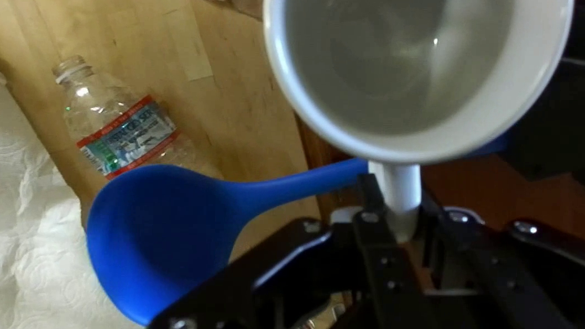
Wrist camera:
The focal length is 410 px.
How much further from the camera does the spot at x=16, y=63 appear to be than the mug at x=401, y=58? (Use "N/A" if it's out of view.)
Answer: 17.6 cm
